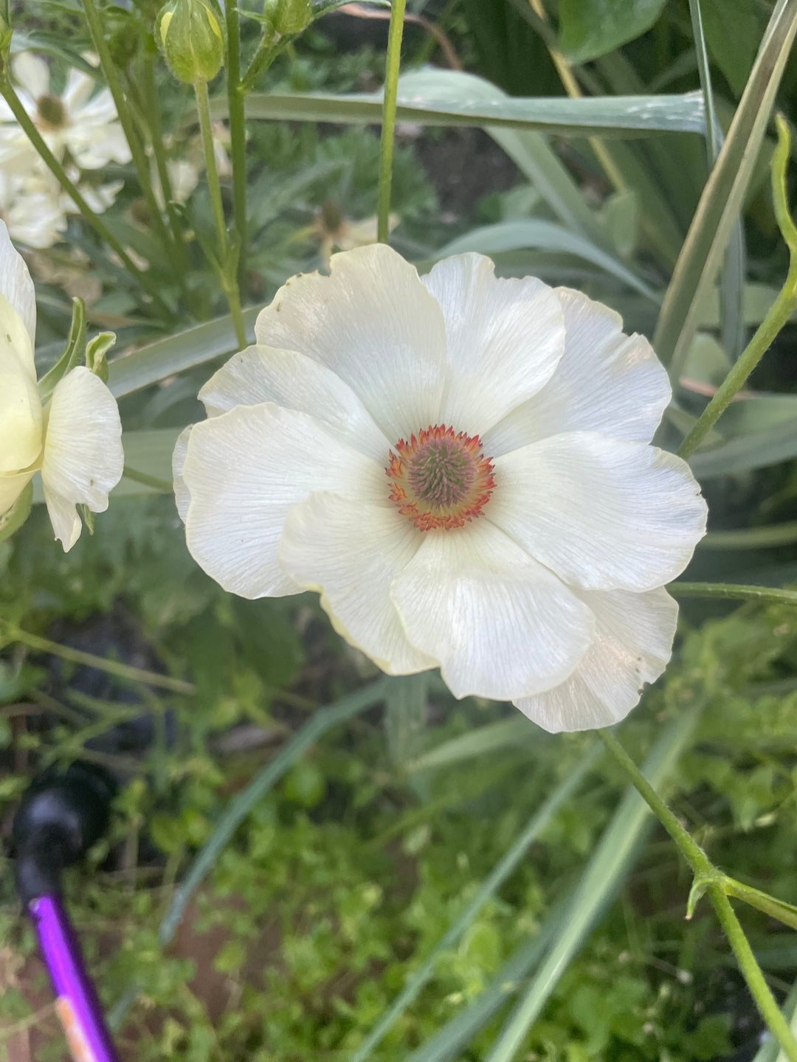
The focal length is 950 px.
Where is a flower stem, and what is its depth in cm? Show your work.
Position in the image: (219, 212)
Edge pixels: (198, 81), (240, 346)
Size in the image = sqrt((240 - 198)^2 + (346 - 81)^2) = 268 px
True size ≈ 3.8 cm
Distance = focal length * true size / size in the image = 950 * 3.8 / 268 = 13.5 cm
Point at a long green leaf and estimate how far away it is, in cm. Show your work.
Position in the image: (480, 113)
Edge pixels: (217, 100), (702, 117)
Size in the image = sqrt((702 - 217)^2 + (117 - 100)^2) = 485 px
True size ≈ 8.8 cm
Distance = focal length * true size / size in the image = 950 * 8.8 / 485 = 17.2 cm
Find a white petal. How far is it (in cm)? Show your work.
Position in the image: (599, 509)
Edge pixels: (495, 482), (704, 533)
Size in the image = sqrt((704 - 495)^2 + (533 - 482)^2) = 215 px
True size ≈ 2.9 cm
Distance = focal length * true size / size in the image = 950 * 2.9 / 215 = 12.8 cm
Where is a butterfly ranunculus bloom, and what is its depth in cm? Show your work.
Position in the image: (451, 479)
Edge pixels: (234, 360), (676, 606)
Size in the image = sqrt((676 - 234)^2 + (606 - 360)^2) = 506 px
True size ≈ 6.9 cm
Distance = focal length * true size / size in the image = 950 * 6.9 / 506 = 13.0 cm
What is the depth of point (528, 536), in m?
0.133
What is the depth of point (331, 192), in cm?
24.6
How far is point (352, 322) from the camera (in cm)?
13.3
